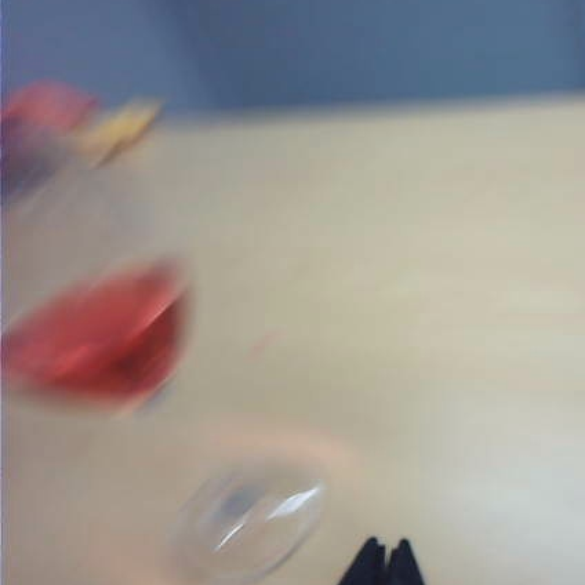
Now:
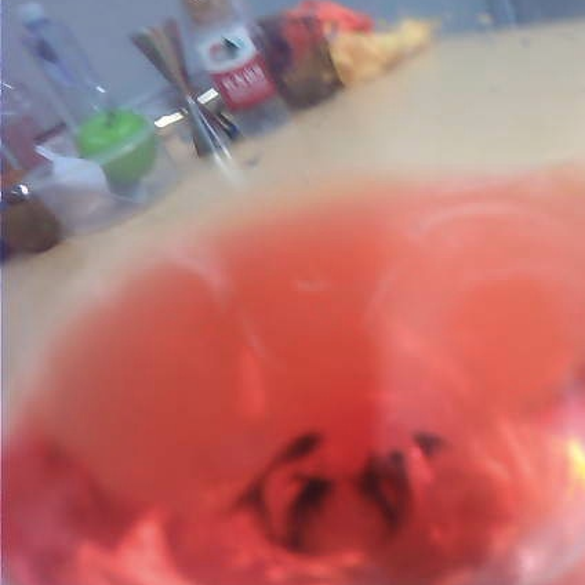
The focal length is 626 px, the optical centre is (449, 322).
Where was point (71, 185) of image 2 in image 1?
out of view
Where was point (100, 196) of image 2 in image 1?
out of view
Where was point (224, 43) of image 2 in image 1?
out of view
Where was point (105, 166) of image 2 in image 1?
out of view
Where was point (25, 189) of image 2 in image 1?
out of view
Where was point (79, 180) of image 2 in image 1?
out of view
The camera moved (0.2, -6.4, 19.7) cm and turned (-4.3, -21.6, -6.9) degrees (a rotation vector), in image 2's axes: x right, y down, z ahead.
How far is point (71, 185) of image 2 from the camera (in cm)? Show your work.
In image 1: out of view, so can't triangulate
Depth ~ 69.8 cm
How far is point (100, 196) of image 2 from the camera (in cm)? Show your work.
In image 1: out of view, so can't triangulate
Depth ~ 70.7 cm
